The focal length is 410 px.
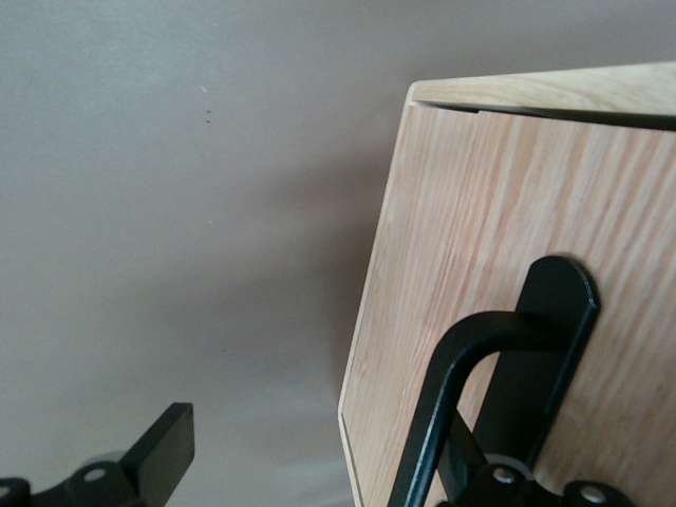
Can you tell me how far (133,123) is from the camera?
0.30 metres

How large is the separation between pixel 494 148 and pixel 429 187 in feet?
0.26

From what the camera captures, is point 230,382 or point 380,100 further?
point 230,382

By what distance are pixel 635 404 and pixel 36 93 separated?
375 mm

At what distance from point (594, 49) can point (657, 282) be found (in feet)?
1.09

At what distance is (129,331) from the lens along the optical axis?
367mm

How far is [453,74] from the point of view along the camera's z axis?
13.10 inches

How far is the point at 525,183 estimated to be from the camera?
160mm

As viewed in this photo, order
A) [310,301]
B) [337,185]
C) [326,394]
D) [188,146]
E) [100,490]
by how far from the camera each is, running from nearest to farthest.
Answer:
[100,490], [188,146], [337,185], [310,301], [326,394]

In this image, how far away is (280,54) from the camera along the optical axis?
305mm

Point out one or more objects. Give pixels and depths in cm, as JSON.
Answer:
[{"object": "panel", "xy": [496, 243], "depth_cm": 17.6}, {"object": "thin black bar handle", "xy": [448, 396], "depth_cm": 12.8}]

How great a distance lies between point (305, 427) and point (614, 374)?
386mm

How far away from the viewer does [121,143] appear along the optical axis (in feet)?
1.01

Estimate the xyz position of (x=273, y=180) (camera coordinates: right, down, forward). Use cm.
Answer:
(-5.6, -6.6, 33.9)

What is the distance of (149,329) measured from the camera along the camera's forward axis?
0.37 meters

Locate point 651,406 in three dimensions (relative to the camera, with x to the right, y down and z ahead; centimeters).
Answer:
(7.8, 3.7, 10.2)

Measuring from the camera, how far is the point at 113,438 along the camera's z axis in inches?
16.05

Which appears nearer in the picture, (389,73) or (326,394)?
(389,73)
